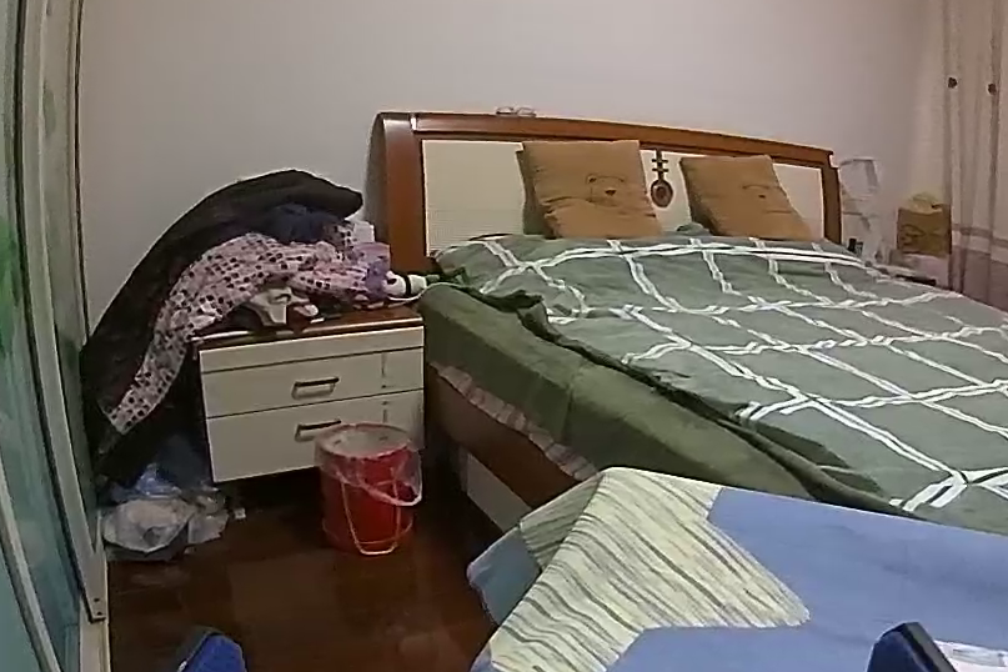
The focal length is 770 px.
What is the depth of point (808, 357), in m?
1.516
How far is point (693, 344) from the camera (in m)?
1.520
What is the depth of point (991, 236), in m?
2.900
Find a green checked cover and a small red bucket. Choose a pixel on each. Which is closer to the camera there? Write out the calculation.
Green checked cover: pixel (924, 401), depth ≈ 128.3 cm
Small red bucket: pixel (369, 469), depth ≈ 177.5 cm
Comparison: 128.3 < 177.5
Closer to the camera: green checked cover
